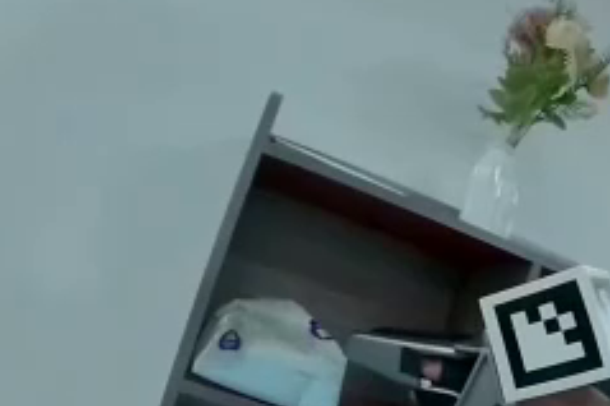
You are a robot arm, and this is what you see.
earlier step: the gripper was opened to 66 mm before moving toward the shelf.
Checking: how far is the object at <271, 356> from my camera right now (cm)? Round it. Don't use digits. Thirty-two centimetres
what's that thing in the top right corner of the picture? it's a bunch of flowers with green leaves in a vase.
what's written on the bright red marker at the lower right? the marker there isn't red, it's a black and white square pattern.
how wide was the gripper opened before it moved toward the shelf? 66 mm
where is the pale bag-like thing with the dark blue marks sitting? inside the dark shelf compartment
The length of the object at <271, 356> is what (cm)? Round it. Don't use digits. Thirteen centimetres
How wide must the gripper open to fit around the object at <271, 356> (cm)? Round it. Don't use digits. Nine centimetres
